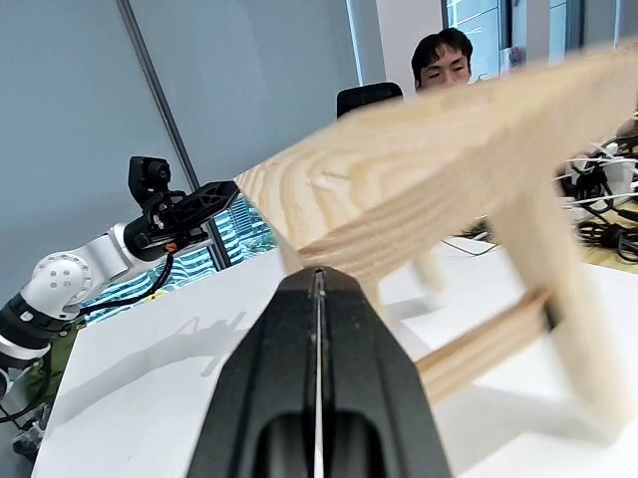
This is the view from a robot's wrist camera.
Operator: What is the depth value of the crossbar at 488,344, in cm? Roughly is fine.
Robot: 16
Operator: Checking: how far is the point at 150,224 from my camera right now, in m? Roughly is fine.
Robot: 0.31
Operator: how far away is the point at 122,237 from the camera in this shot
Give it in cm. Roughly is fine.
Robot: 33
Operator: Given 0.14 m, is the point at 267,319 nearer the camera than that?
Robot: Yes.
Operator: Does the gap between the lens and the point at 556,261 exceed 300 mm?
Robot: No.
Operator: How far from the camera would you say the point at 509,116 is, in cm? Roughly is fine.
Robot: 13
